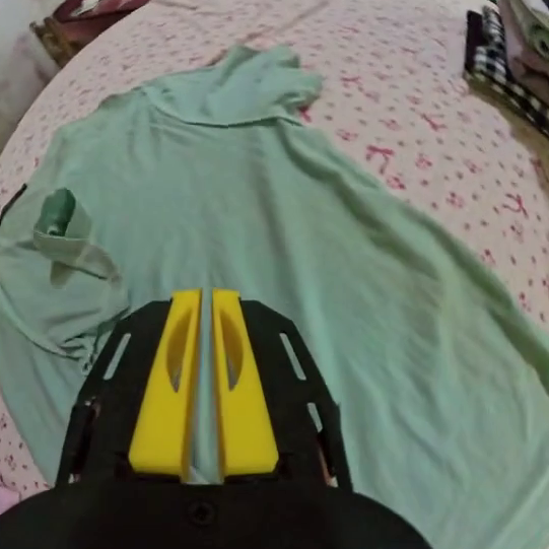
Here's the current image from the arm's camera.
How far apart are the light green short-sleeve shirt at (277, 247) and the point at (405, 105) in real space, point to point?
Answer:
22.7 centimeters
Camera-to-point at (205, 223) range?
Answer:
23.8 centimeters
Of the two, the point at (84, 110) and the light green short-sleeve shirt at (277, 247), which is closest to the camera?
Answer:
the light green short-sleeve shirt at (277, 247)
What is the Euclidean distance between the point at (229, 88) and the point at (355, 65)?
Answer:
16.2 centimeters
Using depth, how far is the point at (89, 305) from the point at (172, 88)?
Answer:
28.1 centimeters
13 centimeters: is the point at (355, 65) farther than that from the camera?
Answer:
yep
